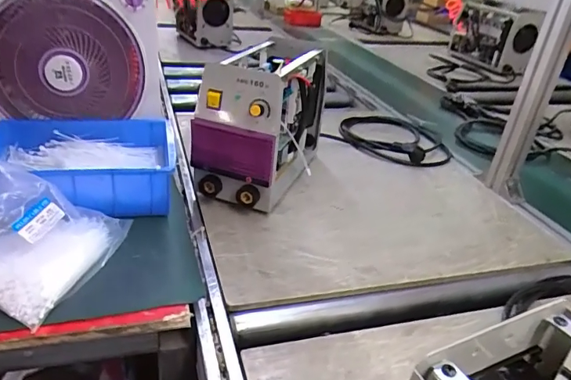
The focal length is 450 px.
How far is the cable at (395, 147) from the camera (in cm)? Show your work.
Opposite edges: (340, 122), (451, 159)
Actual size ~ 29.6 cm
Apparent size = sqrt((451 - 340)**2 + (159 - 122)**2) = 117 px
Depth = focal length * actual size / apparent size = 450 * 29.6 / 117 = 113.8 cm
